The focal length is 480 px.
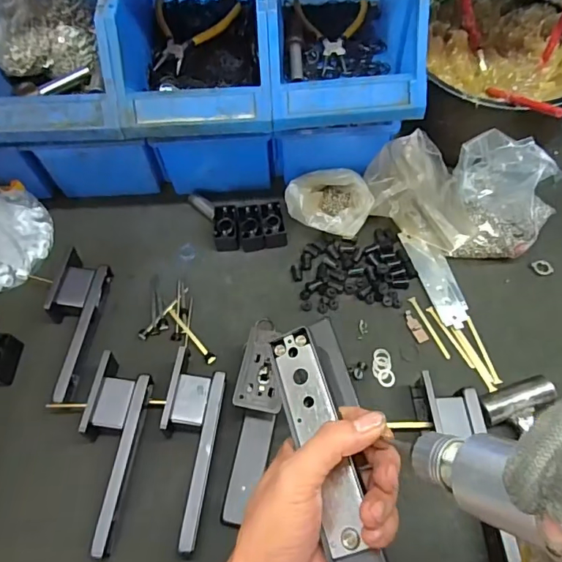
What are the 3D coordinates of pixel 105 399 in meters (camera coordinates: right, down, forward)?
(-0.182, 0.122, 0.497)

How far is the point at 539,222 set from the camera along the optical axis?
1.917 ft

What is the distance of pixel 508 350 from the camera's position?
53.1cm

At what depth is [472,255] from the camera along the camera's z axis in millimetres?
585

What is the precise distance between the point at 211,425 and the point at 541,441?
1.189ft

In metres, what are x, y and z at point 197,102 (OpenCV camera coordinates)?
(-0.084, -0.181, 0.477)

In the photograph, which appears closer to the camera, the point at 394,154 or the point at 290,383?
the point at 290,383

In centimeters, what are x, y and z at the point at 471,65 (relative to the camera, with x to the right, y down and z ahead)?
(25.1, -28.4, 61.6)

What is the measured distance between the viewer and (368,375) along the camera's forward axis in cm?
52.8

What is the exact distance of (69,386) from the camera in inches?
20.87

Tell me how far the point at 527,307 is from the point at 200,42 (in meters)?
0.495

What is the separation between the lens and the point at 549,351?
1.719 ft

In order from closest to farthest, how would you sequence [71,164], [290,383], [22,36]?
1. [290,383]
2. [22,36]
3. [71,164]

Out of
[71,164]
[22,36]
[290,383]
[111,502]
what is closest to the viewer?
[290,383]

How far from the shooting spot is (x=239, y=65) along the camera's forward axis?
1.802 ft

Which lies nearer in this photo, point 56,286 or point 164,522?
point 164,522

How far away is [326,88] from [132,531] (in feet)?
1.548

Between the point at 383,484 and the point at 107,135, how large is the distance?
0.415m

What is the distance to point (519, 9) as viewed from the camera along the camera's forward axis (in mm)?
638

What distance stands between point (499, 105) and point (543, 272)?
8.14 inches

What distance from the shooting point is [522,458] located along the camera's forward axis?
0.572ft

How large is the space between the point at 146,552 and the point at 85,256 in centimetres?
36.1

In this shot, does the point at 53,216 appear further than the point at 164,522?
Yes
